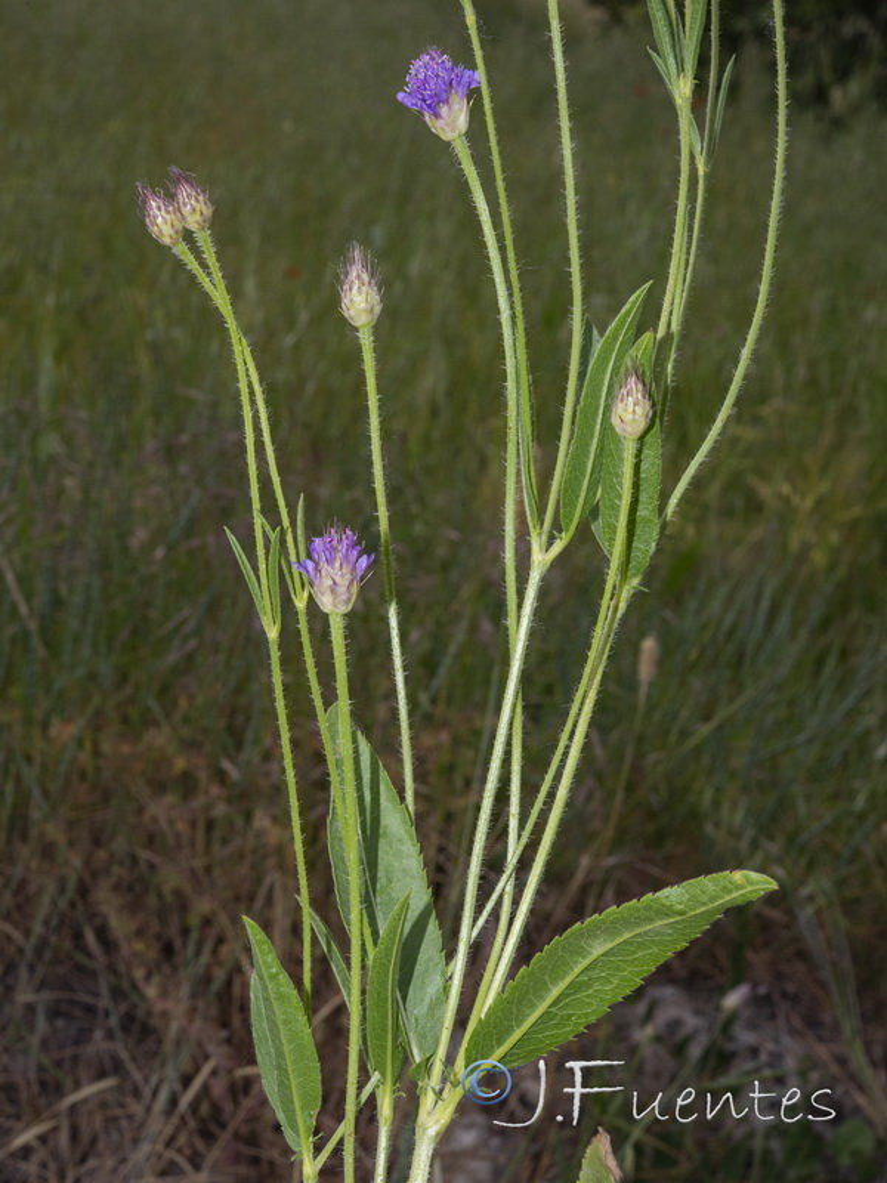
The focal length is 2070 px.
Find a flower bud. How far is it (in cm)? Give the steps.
Pixel: (336, 570)
Edges: (334, 611), (337, 530)
Apparent size = √((337 - 334)² + (611 - 530)²) = 81 px
True size ≈ 1.8 cm
Distance = focal length · true size / apparent size = 2070 · 1.8 / 81 = 46.0 cm
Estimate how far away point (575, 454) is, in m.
0.49
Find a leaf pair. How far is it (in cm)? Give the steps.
Pixel: (392, 896)
Edges: (336, 704), (430, 1053)
Apparent size = √((430 - 336)² + (1053 - 704)²) = 361 px
True size ≈ 8.8 cm
Distance = focal length · true size / apparent size = 2070 · 8.8 / 361 = 50.5 cm
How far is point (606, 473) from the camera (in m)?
0.49
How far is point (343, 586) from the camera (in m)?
0.45
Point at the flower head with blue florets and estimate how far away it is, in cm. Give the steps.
Pixel: (439, 93)
Edges: (425, 52), (457, 138)
Apparent size = √((457 - 425)² + (138 - 52)²) = 92 px
True size ≈ 2.1 cm
Distance = focal length · true size / apparent size = 2070 · 2.1 / 92 = 47.2 cm
